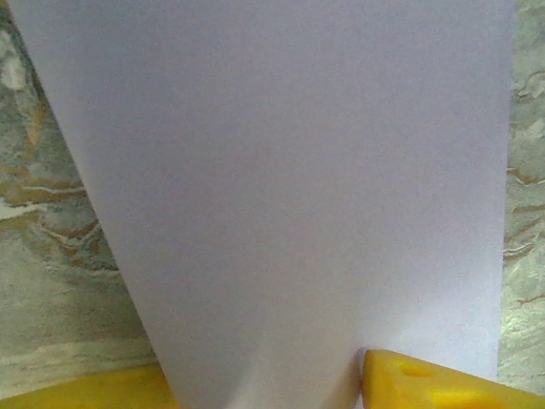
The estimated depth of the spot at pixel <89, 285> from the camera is 7.4 cm.
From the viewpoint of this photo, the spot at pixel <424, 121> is 9.0 cm away.
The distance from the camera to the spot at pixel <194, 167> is 7.4 cm.
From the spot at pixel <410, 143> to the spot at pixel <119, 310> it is 6.9 cm.
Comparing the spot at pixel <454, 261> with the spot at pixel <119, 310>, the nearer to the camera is the spot at pixel <119, 310>.
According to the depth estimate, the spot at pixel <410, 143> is 9.0 cm from the camera.
